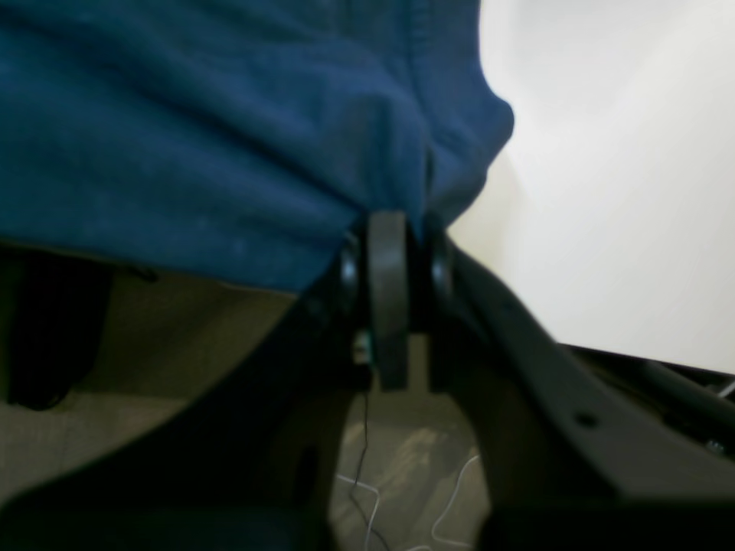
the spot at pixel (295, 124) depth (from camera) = 12.0 centimetres
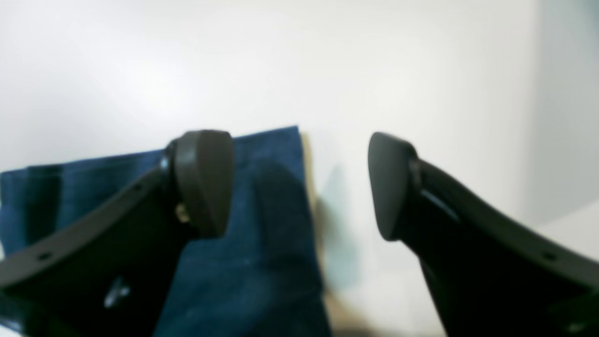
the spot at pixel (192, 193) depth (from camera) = 7.4 centimetres
